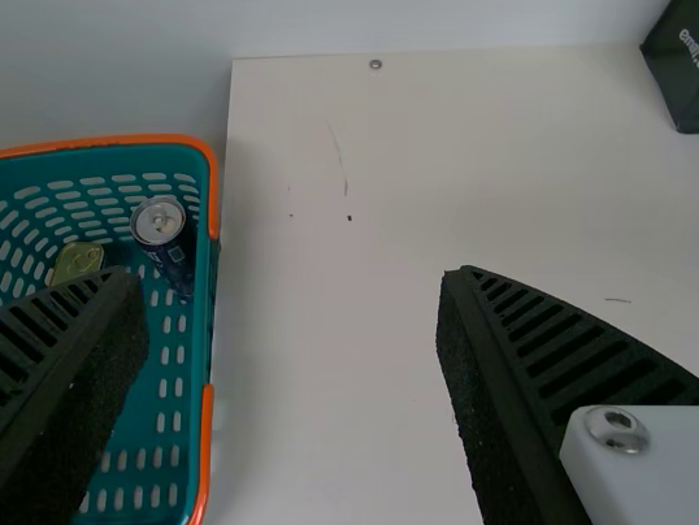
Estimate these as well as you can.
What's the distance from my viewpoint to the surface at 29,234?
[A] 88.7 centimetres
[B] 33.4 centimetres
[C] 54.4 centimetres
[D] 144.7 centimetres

C

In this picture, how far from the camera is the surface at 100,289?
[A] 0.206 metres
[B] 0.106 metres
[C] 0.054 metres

B

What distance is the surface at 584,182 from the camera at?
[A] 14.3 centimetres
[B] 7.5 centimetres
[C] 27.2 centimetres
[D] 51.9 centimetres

D

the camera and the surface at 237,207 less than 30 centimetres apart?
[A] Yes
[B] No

B

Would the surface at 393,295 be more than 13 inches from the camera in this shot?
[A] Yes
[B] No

A

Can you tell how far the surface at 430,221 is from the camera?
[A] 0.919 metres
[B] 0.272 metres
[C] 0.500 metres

C

